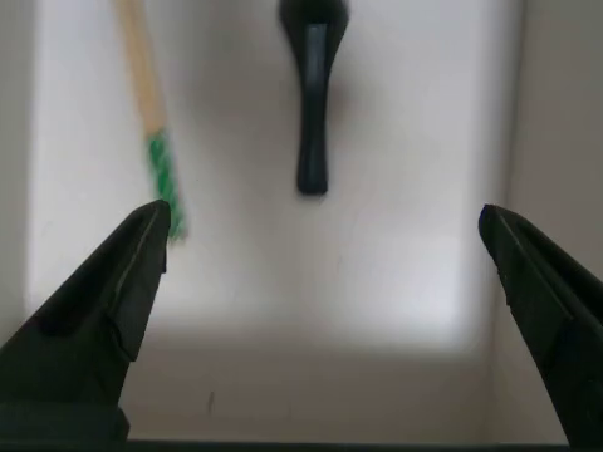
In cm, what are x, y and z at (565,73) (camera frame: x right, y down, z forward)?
(14.9, -8.6, 23.2)

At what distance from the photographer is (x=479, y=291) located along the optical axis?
0.948 feet

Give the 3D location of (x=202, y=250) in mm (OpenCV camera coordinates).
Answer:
(-68, 17, 284)

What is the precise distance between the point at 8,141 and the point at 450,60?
0.290m

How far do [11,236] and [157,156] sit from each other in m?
0.106

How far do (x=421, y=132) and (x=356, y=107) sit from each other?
4.8 centimetres

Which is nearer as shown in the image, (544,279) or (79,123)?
(544,279)

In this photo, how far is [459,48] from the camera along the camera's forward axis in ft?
0.918

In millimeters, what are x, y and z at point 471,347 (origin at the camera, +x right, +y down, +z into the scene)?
(119, 85, 290)

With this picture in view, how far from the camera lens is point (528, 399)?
24.6cm

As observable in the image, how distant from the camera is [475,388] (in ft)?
0.958

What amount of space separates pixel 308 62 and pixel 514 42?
144mm

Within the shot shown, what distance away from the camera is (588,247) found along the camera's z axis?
0.205 meters

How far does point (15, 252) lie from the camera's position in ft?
0.876

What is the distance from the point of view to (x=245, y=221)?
28.3cm

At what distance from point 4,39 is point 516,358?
1.204ft

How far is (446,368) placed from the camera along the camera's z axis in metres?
0.291

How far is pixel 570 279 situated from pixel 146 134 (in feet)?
0.844

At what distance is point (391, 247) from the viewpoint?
28.6cm

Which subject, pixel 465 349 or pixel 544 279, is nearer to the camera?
pixel 544 279
